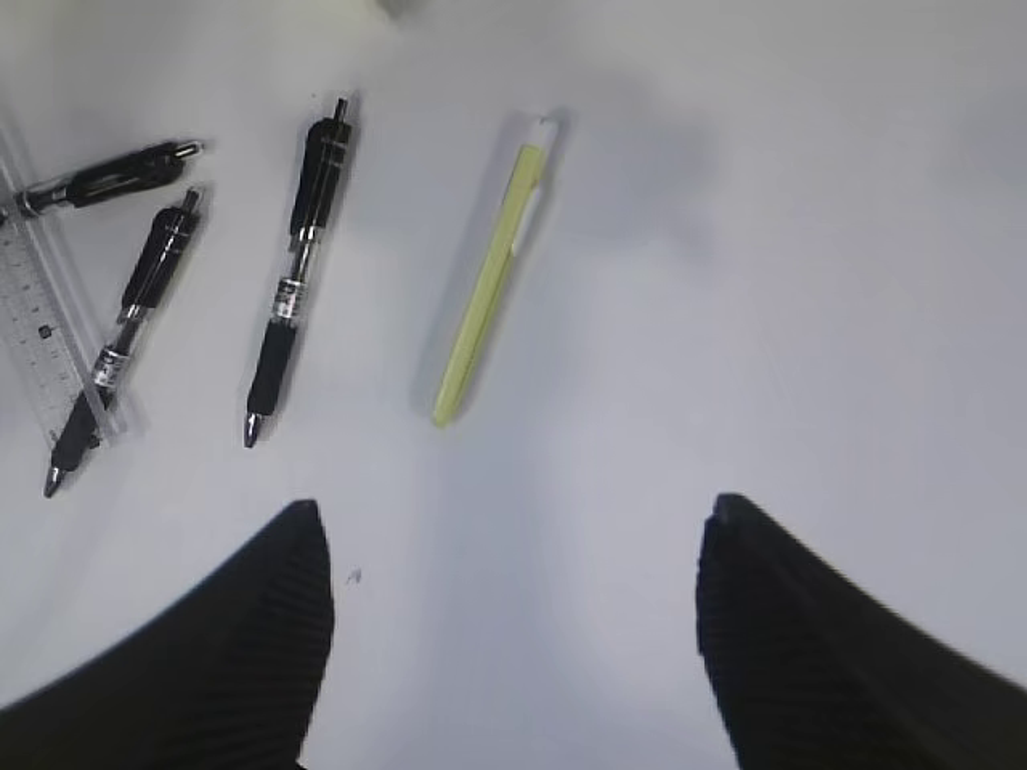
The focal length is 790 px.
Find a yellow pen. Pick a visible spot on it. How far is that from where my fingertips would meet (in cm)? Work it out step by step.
Where the fingertips would meet: at (508, 519), depth ≈ 12.1 cm
Yellow pen: at (522, 196), depth ≈ 30.1 cm
Ahead = object depth - fingertip depth = 30.1 - 12.1 = 18.0 cm
Right of the fingertips ≈ 0.3 cm
Down from the fingertips ≈ -8.6 cm
Straight-line distance = √(ahead² + right² + down²) = √(18.0² + 0.3² + (-8.6)²) = 20.0 cm
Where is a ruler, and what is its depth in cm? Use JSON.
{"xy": [37, 329], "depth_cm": 34.3}
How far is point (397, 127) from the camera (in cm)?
31.8
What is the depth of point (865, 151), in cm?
29.5
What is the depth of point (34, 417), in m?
0.349
